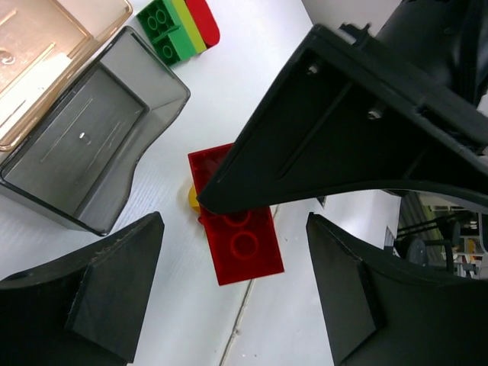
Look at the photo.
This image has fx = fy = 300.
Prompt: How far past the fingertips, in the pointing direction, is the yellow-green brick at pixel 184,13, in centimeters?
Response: ~28.5 centimeters

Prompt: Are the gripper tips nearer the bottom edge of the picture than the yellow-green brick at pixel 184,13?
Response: yes

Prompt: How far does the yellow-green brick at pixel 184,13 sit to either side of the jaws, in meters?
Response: 0.063 meters to the left

